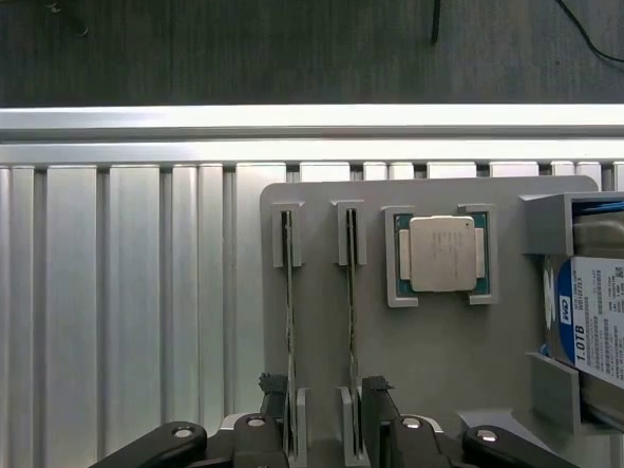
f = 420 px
**which of the square processor chip located at (445,251) and the hard drive located at (605,324) does the camera see from farther away**
The square processor chip

**Give the depth of the grey holder located at (442,364) relative to the camera. Roughly is fine.**
25 cm

**Work out how far the ram located at (352,324) is from the camera's viewpoint. Roughly is fine.**
24 cm

**Let me check the distance from the ram located at (352,324) to the grey holder located at (442,364). Roughly is fine.**
6 cm

**depth of point (76,273)
Roughly is fine.**
26 cm

**How far is the square processor chip located at (445,251) from the hard drive located at (605,324)? Roughly is fine.**
8 cm

**Which sits further from the lens, point (30,70) or point (180,161)?**
Point (30,70)

